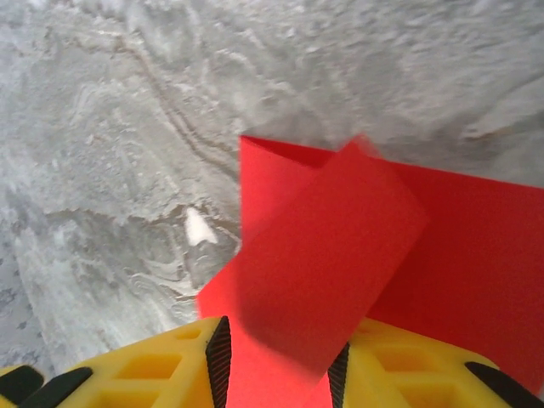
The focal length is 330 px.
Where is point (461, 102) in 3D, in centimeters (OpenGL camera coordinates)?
(3.9, 2.1, -6.8)

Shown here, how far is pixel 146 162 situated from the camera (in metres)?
0.16

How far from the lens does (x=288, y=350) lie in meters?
0.08

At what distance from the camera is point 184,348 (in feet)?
0.24

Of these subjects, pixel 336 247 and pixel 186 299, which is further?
pixel 186 299

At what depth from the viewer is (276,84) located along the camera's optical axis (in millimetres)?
98

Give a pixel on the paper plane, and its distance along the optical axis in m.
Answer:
(476, 255), 0.072 m

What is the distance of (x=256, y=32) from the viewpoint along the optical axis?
0.322ft

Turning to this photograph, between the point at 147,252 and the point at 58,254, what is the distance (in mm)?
198

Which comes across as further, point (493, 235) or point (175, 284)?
point (175, 284)

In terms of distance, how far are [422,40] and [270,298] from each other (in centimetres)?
6.9

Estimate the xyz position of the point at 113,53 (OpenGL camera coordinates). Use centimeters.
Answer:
(-7.5, 7.1, -15.5)

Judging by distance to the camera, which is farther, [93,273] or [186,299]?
[93,273]

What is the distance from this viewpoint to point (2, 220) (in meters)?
0.49

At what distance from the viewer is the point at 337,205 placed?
0.08 m

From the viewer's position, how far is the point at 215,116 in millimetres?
119

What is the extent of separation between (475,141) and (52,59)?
0.24m

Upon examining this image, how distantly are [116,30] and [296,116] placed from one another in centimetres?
10.8
